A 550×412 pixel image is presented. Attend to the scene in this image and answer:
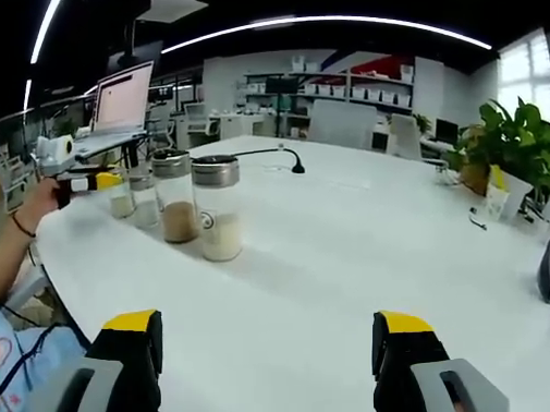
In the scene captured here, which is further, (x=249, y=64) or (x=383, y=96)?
(x=249, y=64)

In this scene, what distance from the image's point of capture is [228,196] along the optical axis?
0.252 meters

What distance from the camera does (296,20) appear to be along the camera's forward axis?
289.9cm

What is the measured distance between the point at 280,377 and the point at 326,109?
5.282ft

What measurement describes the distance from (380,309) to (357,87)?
5.239 meters

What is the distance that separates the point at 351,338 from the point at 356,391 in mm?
57

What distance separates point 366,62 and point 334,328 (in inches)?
218.72

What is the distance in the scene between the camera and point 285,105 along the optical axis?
429.4cm

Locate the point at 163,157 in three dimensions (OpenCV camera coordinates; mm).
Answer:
(-147, -65, 275)

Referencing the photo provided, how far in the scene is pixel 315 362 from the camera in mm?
159

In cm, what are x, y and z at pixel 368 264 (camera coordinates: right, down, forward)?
(12.6, 7.8, 28.4)

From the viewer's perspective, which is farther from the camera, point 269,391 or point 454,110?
point 454,110

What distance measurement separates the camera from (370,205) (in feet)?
1.505

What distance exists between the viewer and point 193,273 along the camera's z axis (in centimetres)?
25.9

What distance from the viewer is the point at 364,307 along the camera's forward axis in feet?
0.706

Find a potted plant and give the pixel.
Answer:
[516, 137]

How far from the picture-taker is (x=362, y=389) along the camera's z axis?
13.0 cm

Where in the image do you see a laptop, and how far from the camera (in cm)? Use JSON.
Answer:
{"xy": [124, 97], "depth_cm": 62.0}
